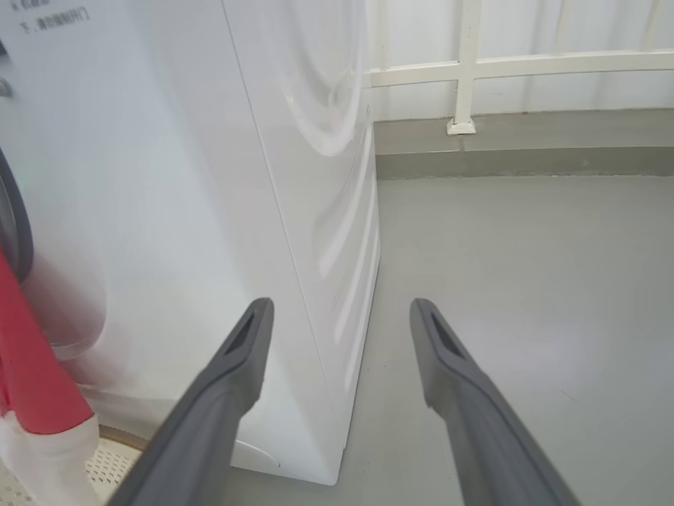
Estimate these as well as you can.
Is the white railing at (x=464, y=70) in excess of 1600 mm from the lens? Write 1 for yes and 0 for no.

0

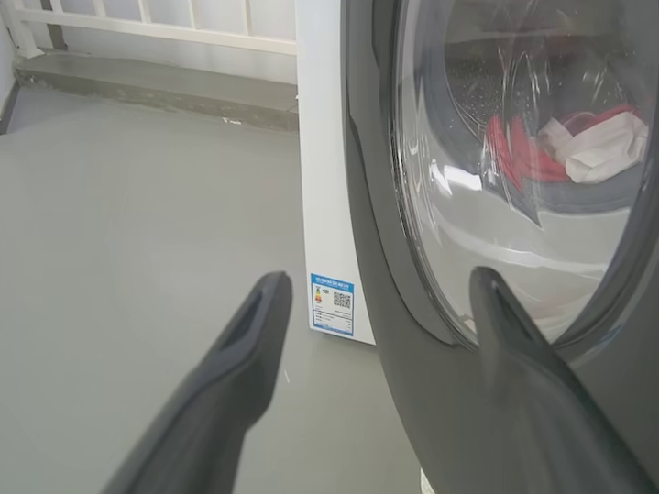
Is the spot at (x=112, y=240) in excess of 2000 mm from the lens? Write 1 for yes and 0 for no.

0

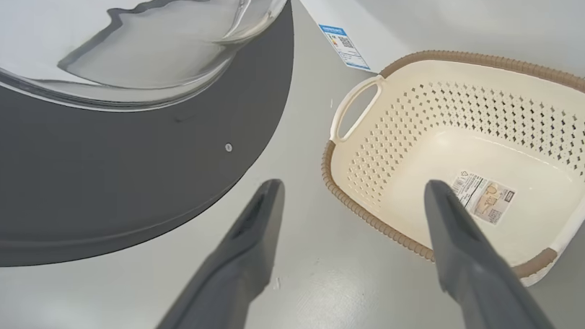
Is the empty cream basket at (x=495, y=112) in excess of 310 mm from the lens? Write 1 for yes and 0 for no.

1

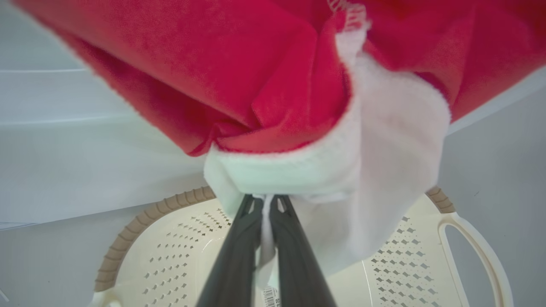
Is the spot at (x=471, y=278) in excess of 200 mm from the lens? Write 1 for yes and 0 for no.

1

